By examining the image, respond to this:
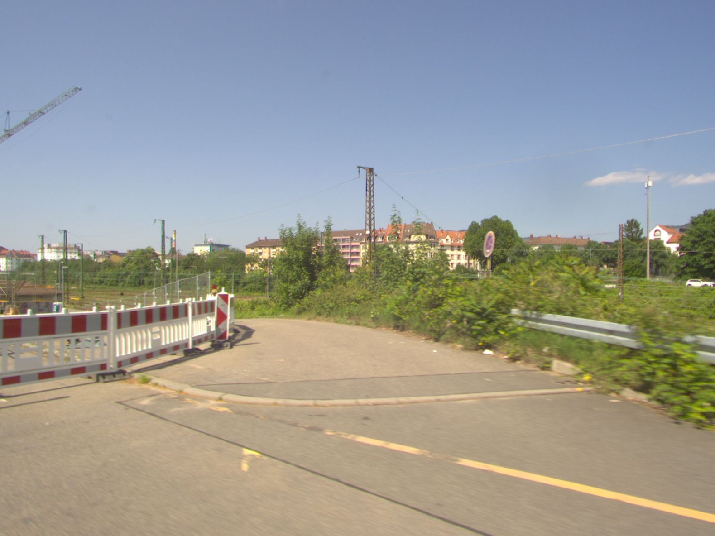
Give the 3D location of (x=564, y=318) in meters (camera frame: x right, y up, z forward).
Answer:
(3.52, -0.83, 7.47)

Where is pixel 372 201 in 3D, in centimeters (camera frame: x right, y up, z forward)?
(121, 504, 3502)

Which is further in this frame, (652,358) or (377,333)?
(377,333)

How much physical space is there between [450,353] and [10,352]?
9326 mm

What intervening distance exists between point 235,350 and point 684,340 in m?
7.94

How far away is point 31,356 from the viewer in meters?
9.03

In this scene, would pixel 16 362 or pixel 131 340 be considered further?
pixel 131 340

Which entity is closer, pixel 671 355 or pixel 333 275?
pixel 671 355

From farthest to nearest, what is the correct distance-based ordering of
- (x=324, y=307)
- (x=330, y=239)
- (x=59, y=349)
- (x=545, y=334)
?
(x=330, y=239) → (x=324, y=307) → (x=59, y=349) → (x=545, y=334)

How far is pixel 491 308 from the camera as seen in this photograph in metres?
8.83

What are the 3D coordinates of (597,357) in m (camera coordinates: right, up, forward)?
(3.52, -1.26, 6.44)

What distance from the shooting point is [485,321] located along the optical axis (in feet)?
28.9

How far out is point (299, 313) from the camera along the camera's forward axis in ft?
65.0

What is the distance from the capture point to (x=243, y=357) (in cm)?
854

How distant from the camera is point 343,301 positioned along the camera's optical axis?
59.3 feet

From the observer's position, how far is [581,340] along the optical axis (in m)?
7.02

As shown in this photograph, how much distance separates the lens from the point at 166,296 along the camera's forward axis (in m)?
26.0

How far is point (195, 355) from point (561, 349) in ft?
22.2

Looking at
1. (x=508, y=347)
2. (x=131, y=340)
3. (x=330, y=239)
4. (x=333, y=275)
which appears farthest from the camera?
(x=330, y=239)

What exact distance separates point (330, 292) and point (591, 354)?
14830mm

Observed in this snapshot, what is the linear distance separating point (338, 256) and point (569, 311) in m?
17.2

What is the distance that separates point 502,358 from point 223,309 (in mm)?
6045

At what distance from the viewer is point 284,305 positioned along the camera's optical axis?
23778 millimetres
